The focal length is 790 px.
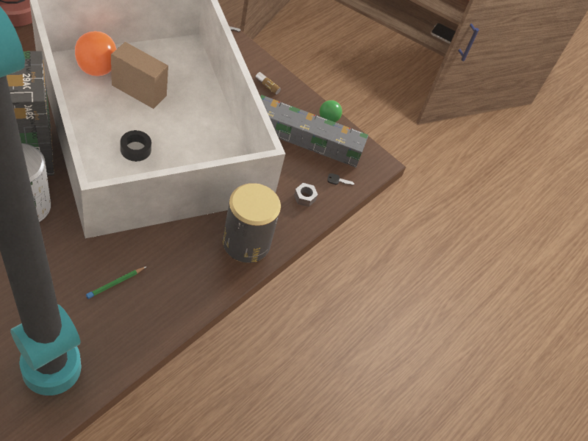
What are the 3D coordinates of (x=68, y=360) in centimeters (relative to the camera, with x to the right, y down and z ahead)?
(-29.3, 18.2, 103.3)

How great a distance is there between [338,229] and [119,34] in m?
1.014

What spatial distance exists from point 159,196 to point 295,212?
23.2cm

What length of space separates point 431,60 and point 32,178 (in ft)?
6.177

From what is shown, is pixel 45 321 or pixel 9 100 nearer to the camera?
pixel 9 100

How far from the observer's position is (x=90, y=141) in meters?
1.281

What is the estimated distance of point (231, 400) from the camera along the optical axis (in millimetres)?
1902

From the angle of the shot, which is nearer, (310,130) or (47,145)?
(47,145)

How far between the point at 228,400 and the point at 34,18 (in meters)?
1.017

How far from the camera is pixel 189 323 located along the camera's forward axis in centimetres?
113.1

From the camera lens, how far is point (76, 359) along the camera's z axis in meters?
1.035

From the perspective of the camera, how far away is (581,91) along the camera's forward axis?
2755mm

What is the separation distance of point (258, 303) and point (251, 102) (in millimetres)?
907

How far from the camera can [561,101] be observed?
270.8cm

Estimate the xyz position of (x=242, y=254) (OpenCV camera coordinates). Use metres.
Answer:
(-0.076, 0.051, 1.182)

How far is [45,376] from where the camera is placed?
3.332 ft

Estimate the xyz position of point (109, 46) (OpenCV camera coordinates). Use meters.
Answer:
(-0.307, -0.289, 1.319)

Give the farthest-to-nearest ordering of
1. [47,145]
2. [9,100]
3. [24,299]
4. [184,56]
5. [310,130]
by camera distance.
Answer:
1. [184,56]
2. [310,130]
3. [47,145]
4. [24,299]
5. [9,100]

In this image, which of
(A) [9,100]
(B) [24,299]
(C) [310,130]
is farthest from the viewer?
(C) [310,130]

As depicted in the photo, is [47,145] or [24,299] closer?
[24,299]

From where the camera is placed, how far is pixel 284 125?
1326mm

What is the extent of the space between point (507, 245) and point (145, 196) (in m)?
1.438

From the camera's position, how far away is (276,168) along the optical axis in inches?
47.51
